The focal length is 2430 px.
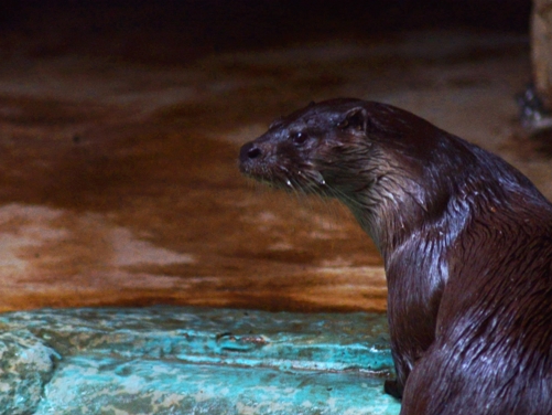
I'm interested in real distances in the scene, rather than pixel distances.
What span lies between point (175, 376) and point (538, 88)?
6.01 m

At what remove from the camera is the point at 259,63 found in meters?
14.0

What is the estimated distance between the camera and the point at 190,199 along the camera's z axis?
906 centimetres

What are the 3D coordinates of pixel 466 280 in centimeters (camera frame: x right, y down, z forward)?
(36, 14, 462)

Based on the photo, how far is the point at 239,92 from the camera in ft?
41.2

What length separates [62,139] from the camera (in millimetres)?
10902

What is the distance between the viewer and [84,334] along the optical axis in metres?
5.89

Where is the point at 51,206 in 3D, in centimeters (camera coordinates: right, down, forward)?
(-82, 0, 888)

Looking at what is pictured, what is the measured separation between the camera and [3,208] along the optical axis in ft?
29.0

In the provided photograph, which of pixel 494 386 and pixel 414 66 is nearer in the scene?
pixel 494 386

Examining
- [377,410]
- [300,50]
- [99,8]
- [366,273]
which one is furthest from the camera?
[99,8]

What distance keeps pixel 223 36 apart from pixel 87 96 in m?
3.07

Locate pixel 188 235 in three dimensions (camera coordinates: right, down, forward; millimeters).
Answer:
(-293, 95, 8187)

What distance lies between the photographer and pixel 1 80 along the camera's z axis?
13344 mm

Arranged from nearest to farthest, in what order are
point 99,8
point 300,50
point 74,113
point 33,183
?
1. point 33,183
2. point 74,113
3. point 300,50
4. point 99,8

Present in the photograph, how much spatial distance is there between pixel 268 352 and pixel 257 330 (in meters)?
0.24

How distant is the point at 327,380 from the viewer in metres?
5.38

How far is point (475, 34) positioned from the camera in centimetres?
1547

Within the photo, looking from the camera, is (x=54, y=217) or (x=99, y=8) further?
(x=99, y=8)

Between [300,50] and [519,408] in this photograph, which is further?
[300,50]

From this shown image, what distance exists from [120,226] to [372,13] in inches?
334

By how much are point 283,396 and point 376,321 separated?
1.01 metres

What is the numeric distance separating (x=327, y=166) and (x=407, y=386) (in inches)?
42.3
